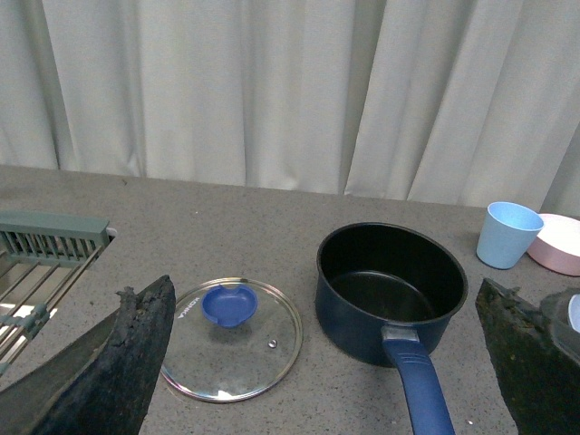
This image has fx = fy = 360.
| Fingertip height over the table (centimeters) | 27.6 |
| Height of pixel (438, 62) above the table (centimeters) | 25.6 |
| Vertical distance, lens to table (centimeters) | 34.7 |
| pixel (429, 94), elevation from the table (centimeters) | 20.6 |
